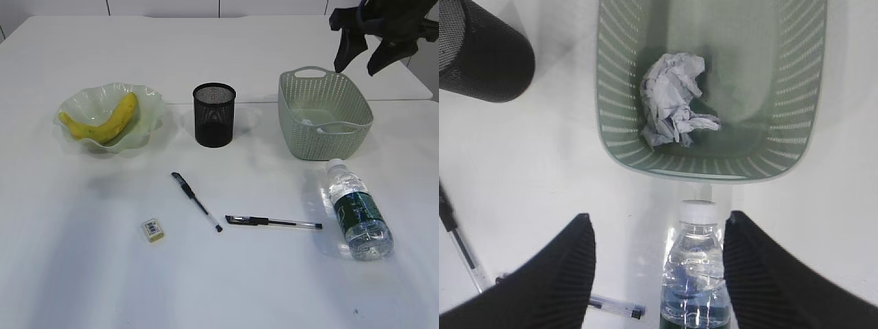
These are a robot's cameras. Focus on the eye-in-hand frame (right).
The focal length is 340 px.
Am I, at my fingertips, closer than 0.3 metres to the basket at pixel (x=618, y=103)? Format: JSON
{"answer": true}
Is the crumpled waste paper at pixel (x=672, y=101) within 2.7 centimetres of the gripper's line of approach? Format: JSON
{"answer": true}
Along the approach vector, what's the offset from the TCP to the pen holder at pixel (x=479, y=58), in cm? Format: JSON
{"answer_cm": 17.9}
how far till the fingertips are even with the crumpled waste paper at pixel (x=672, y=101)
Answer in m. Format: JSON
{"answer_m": 0.167}
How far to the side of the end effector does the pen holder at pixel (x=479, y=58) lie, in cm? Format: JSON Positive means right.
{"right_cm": -13.6}
